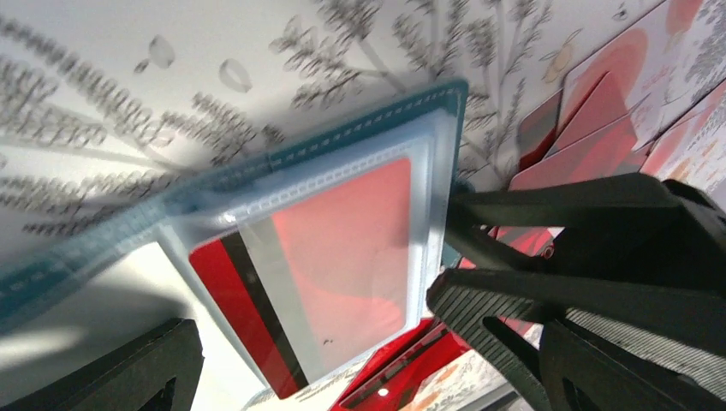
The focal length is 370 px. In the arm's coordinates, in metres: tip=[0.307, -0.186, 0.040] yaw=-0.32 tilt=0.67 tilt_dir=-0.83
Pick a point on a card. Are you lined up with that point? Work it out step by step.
Card: pixel (639, 57)
Where the gripper would land, going straight down: (331, 284)
Offset right in the picture ≈ 0.162 m
Offset up in the picture ≈ 0.026 m
Picture right, in the arm's axes = (cos(yaw), sin(yaw)) = (cos(-0.32), sin(-0.32)) = (0.949, -0.315)
Picture up, in the arm's axes = (-sin(yaw), cos(yaw)) = (0.315, 0.949)
Move = offset right × picture right + offset up × picture up = 0.162 × (0.949, -0.315) + 0.026 × (0.315, 0.949) = (0.162, -0.026) m
Target = tip + move = (0.307, -0.186) + (0.162, -0.026) = (0.469, -0.212) m
Length of the move = √(0.162² + (-0.026)²) = 0.164 m
Lined up (within 0.02 m)? 0.164 ≥ 0.02, so no
